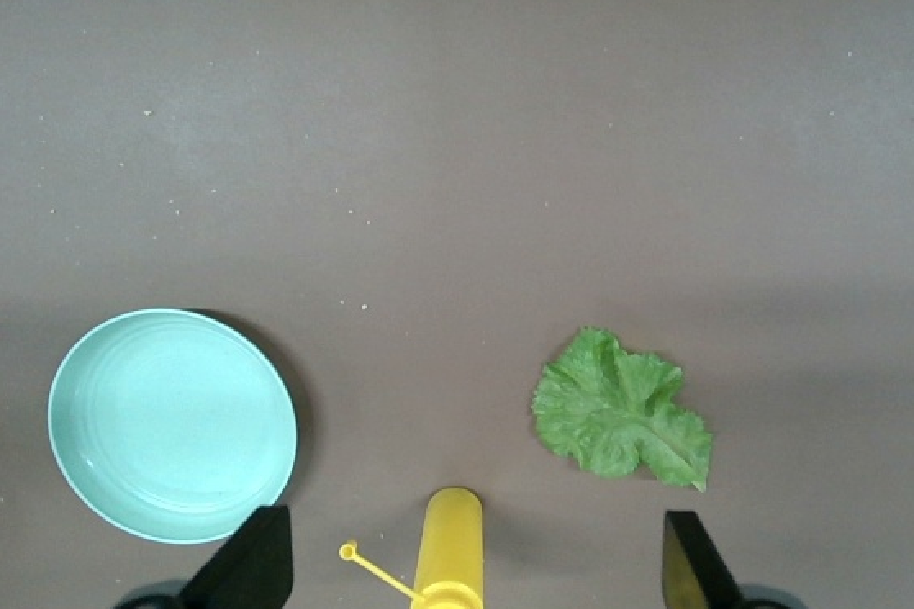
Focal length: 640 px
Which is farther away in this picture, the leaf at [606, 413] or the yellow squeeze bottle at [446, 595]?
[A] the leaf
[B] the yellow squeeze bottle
[A] the leaf
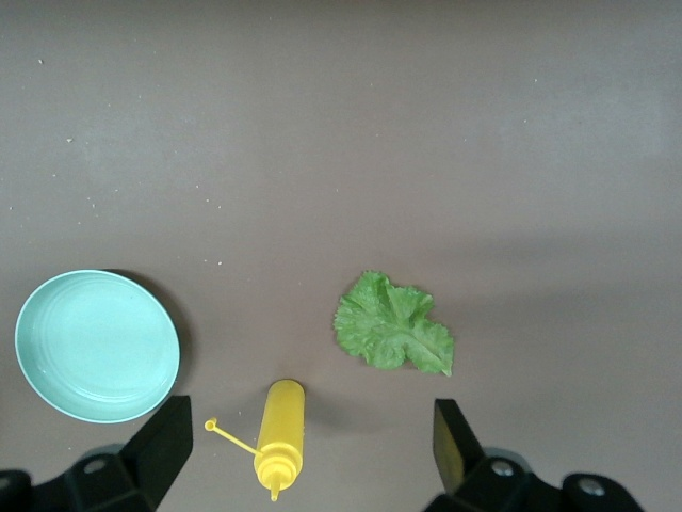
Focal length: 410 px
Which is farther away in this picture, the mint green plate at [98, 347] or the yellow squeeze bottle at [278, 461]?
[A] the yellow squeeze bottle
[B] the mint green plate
[B] the mint green plate
